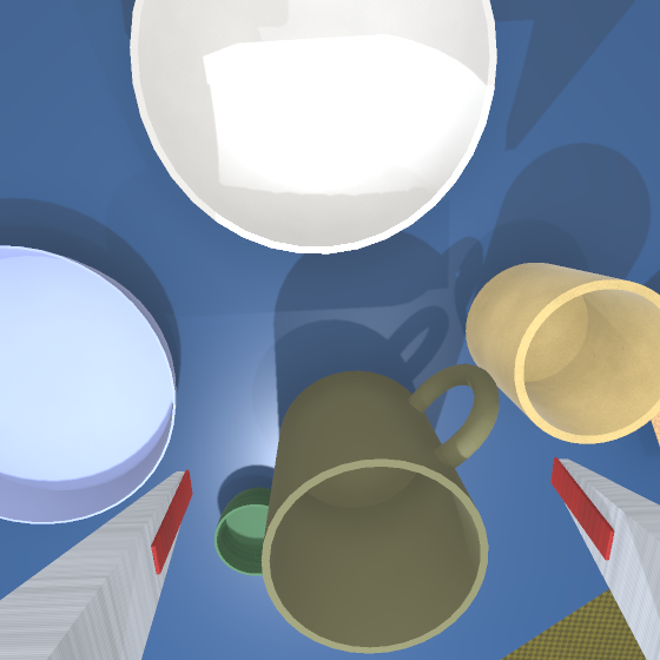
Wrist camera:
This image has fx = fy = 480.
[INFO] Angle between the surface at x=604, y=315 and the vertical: 0 degrees
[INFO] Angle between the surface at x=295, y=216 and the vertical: 44 degrees
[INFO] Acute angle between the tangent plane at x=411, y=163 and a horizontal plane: 44 degrees
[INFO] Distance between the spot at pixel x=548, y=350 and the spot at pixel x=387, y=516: 5.0 inches
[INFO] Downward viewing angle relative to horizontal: 76 degrees
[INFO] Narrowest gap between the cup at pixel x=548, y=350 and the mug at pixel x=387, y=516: 0.2 inches
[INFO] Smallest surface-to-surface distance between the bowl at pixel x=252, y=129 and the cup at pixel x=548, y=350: 2.1 inches
